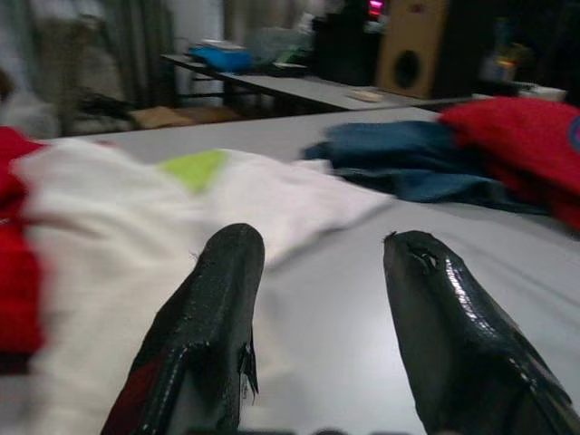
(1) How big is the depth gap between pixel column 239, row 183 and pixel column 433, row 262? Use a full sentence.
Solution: Pixel column 239, row 183 is farther from the camera than pixel column 433, row 262 by 320 millimeters.
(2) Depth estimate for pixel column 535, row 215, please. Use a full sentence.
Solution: The distance between the camera and pixel column 535, row 215 comes out to 426 millimeters.
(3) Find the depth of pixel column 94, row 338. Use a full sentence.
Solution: The camera is separated from pixel column 94, row 338 by 138 millimeters.
